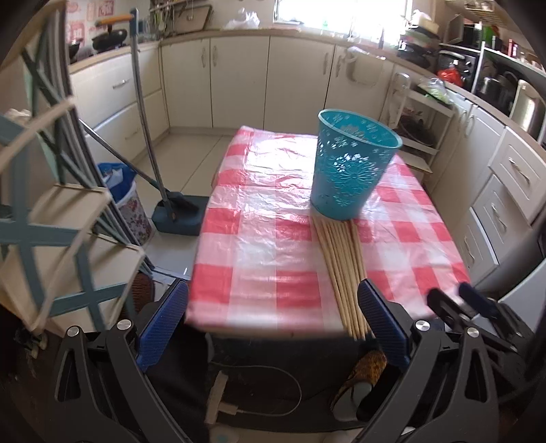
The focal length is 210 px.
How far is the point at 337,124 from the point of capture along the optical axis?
344mm

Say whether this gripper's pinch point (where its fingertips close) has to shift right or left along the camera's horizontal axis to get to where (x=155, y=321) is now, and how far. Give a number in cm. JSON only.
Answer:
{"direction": "left", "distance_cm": 4.8}

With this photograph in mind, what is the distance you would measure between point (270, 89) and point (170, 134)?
90.8cm

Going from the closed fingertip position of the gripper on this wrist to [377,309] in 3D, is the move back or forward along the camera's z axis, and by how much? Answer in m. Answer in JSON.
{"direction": "back", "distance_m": 0.047}

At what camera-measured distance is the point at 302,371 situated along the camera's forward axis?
53.6cm

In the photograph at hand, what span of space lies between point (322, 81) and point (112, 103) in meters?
1.269

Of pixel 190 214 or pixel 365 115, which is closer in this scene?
pixel 190 214

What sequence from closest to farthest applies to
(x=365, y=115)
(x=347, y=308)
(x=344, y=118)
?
(x=347, y=308) → (x=344, y=118) → (x=365, y=115)

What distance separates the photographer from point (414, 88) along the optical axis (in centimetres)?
85.7

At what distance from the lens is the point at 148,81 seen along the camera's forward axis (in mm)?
1015

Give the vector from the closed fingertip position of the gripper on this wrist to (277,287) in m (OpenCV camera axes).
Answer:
(0.009, 0.053, 0.142)

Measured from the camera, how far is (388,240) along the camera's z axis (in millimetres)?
346

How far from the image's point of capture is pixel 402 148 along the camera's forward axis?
1067mm

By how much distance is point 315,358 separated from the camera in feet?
1.862

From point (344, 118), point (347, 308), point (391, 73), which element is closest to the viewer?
point (347, 308)

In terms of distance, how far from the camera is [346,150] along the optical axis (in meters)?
0.267

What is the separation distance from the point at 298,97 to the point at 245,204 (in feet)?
3.698

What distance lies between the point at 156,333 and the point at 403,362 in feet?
0.321

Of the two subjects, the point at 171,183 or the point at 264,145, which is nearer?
the point at 264,145

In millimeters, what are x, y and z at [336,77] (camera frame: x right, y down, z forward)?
(397, -884, 1024)

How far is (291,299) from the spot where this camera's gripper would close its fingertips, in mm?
150

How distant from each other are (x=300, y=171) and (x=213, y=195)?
198mm

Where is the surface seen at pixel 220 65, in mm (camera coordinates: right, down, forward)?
(-330, -1014, 1056)

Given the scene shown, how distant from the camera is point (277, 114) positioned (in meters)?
1.283

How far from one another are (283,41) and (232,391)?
1.656m

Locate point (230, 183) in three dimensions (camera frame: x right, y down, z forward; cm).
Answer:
(-8.3, -7.7, 41.1)
